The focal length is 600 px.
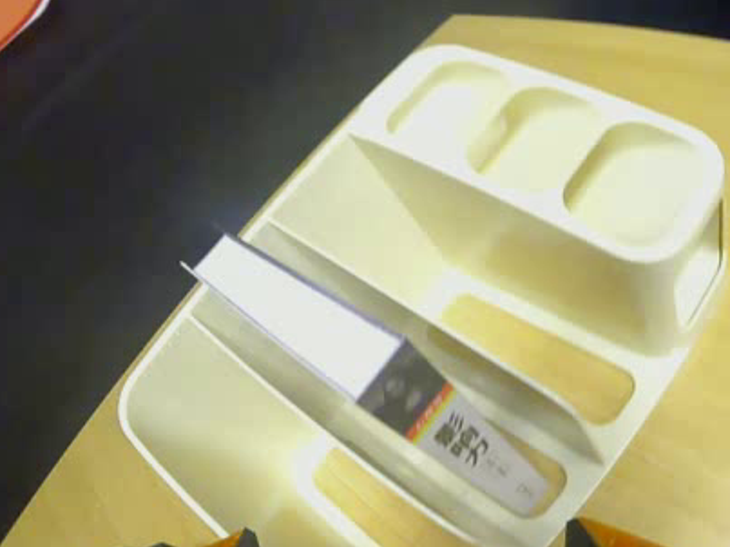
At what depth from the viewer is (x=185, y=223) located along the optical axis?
701mm

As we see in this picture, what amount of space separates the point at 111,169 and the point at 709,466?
0.65 meters

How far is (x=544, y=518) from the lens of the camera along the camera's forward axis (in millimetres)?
344

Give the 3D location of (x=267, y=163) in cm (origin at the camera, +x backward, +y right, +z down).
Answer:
(-74.4, -12.8, -16.3)

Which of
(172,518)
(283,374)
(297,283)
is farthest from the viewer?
(172,518)

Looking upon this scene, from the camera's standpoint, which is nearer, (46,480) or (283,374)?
(283,374)

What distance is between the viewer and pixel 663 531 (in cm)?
29.5

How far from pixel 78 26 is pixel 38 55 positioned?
5.4 centimetres

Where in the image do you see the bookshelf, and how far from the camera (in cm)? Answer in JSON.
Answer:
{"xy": [529, 182], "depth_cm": 31.3}

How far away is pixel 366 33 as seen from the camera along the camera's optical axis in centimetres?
74.8

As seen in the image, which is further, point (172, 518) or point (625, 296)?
point (172, 518)

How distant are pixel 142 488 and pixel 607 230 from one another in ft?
1.91

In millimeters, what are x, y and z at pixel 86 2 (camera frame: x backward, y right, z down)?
(-498, -294, -326)

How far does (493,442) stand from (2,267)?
0.57 meters

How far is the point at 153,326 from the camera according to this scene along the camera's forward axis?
731 mm

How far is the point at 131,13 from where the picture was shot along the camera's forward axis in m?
0.54

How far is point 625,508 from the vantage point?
0.32 metres

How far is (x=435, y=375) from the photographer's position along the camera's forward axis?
21.1 cm
